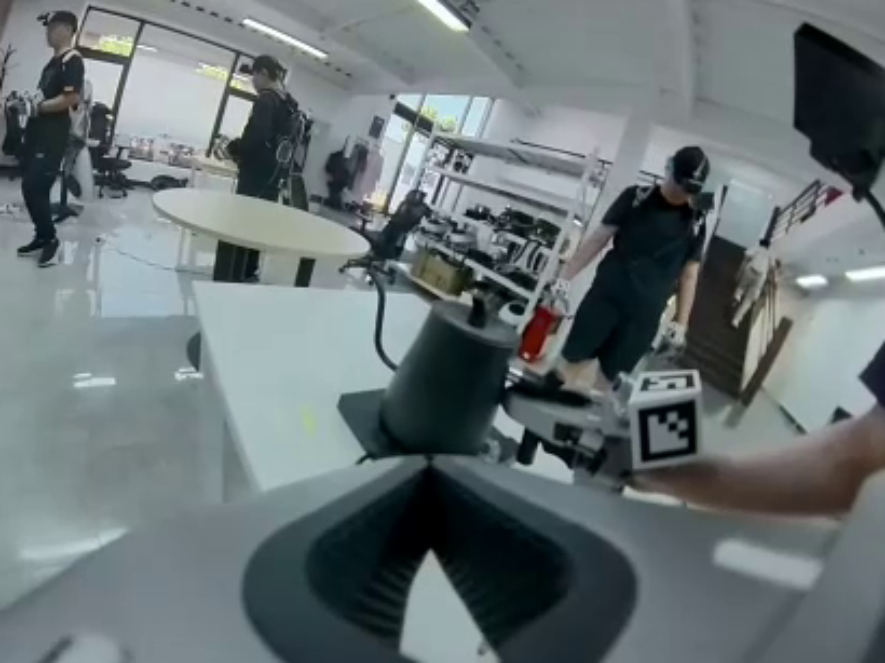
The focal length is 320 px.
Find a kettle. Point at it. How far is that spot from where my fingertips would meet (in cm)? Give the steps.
Where the fingertips would meet: pixel (443, 446), depth ≈ 11.0 cm
Kettle: pixel (443, 398), depth ≈ 31.5 cm
Forward = object depth - fingertip depth = 31.5 - 11.0 = 20.5 cm
Right of the fingertips ≈ 1.4 cm
Down from the fingertips ≈ 4.8 cm
Distance = sqrt(forward^2 + right^2 + down^2) = sqrt(20.5^2 + 1.4^2 + 4.8^2) = 21.1 cm
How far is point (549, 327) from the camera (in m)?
2.806
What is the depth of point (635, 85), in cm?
249.5
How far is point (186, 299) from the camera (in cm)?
187.7
